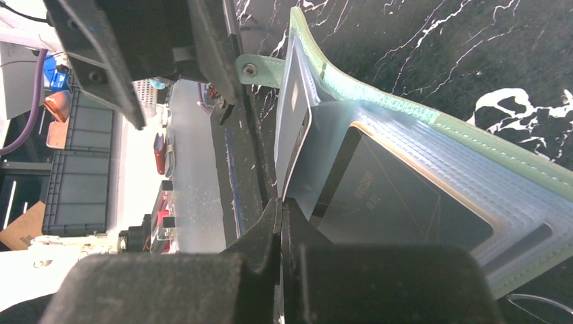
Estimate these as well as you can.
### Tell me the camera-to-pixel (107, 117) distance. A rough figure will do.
242 centimeters.

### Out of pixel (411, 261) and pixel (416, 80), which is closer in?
Pixel (411, 261).

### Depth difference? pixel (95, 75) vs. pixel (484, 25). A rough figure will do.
4 centimeters.

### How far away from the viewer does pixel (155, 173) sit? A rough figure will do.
94 centimeters.

